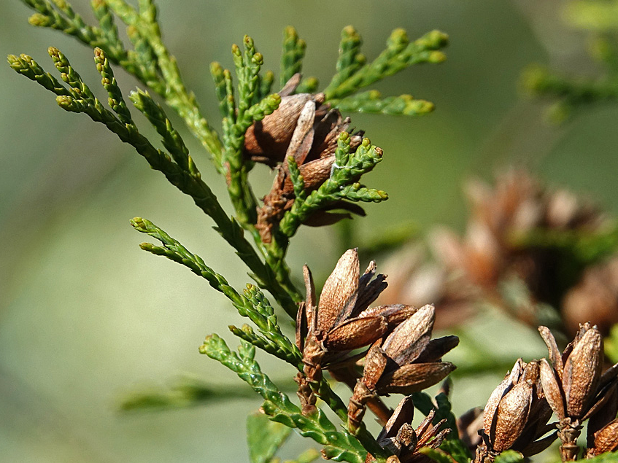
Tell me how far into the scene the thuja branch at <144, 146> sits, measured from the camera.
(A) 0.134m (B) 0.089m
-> A
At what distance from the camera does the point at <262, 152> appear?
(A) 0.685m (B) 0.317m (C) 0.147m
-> C
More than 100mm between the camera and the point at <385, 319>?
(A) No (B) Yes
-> B
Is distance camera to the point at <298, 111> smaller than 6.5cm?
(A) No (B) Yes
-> A
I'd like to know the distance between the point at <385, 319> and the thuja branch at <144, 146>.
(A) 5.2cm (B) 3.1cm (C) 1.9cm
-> B
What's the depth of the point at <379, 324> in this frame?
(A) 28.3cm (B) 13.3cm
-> B
